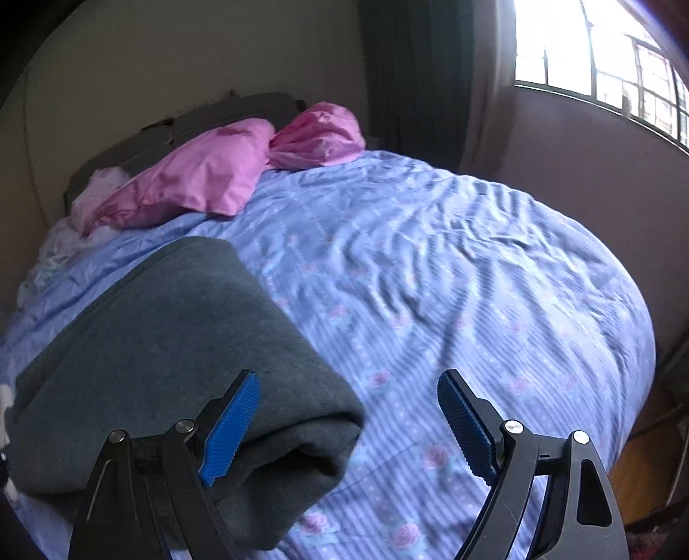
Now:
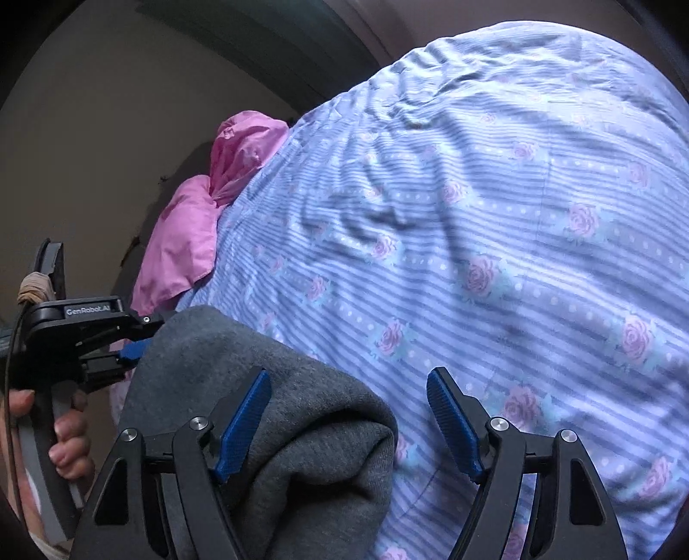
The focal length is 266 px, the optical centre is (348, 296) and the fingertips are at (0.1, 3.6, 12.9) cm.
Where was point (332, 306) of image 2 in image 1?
[346, 334]
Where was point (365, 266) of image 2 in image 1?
[382, 324]
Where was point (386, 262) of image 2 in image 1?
[397, 331]
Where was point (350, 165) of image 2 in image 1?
[404, 241]
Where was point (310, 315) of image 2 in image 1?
[325, 328]
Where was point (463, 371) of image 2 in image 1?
[415, 421]
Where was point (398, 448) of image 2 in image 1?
[355, 445]
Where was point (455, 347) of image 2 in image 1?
[416, 407]
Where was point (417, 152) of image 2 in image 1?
[455, 274]
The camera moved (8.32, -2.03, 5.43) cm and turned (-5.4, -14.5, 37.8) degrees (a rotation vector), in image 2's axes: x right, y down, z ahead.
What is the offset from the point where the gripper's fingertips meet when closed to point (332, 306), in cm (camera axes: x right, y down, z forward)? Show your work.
Match in image 1: (346, 334)
Lens distortion: small
Without the rotation = (346, 334) rotated by (5.4, 14.5, -37.8) degrees = (426, 282)
Disparity in x = 426 - 332 = 94 px
Pixels from centre = 426 - 348 = 78 px
Depth = (focal length * move right - pixels from centre * move ahead) / disparity = (266 * 8.32 - 78 * 5.43) / 94 = (2213.12 - 423.54) / 94 = 1789.58 / 94 = 19.0 cm
Right of the camera = (x - centre x) * depth / focal length = (332 - 348) * 19.0 / 266 = -1.1 cm
Down from the camera = (y - centre y) * depth / focal length = (306 - 296) * 19.0 / 266 = 0.7 cm
From the fingertips = (right, down, depth) - fingertips = (-1.1, 0.7, 19.0) - (0.1, 3.6, 12.9) = (-1.2, -2.9, 6.1) cm
Between the fingers? no
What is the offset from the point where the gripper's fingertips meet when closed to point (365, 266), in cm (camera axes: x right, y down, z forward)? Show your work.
Match in image 1: (382, 324)
Lens distortion: small
Without the rotation = (382, 324) rotated by (5.4, 14.5, -37.8) degrees = (452, 250)
Disparity in x = 452 - 365 = 87 px
Pixels from centre = 452 - 348 = 104 px
Depth = (focal length * move right - pixels from centre * move ahead) / disparity = (266 * 8.32 - 104 * 5.43) / 87 = (2213.12 - 564.72) / 87 = 1648.4 / 87 = 18.9 cm
Right of the camera = (x - centre x) * depth / focal length = (365 - 348) * 18.9 / 266 = 1.2 cm
Down from the camera = (y - centre y) * depth / focal length = (266 - 296) * 18.9 / 266 = -2.1 cm
From the fingertips = (right, down, depth) - fingertips = (1.2, -2.1, 18.9) - (0.1, 3.6, 12.9) = (1.1, -5.7, 6.0) cm
Between the fingers? no
